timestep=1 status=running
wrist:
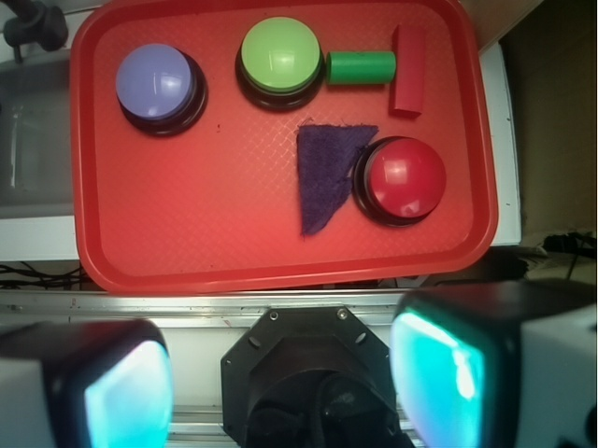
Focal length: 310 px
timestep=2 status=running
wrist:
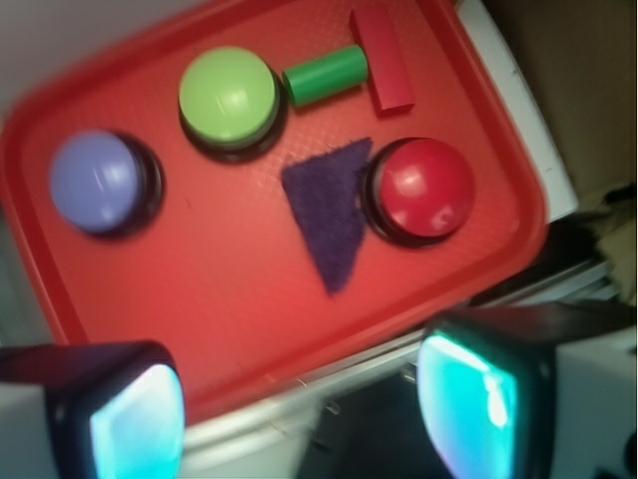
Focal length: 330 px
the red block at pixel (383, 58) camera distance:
0.258m
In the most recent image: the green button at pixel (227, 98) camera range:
0.238m
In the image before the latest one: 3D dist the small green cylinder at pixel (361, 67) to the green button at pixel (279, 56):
0.078m
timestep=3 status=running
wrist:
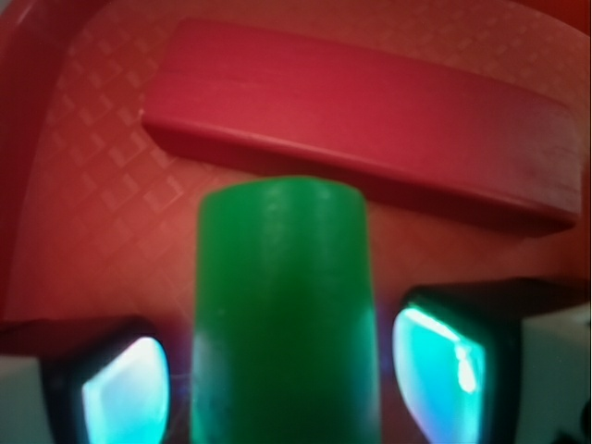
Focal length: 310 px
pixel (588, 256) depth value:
0.070m
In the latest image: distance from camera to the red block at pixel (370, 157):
0.059m
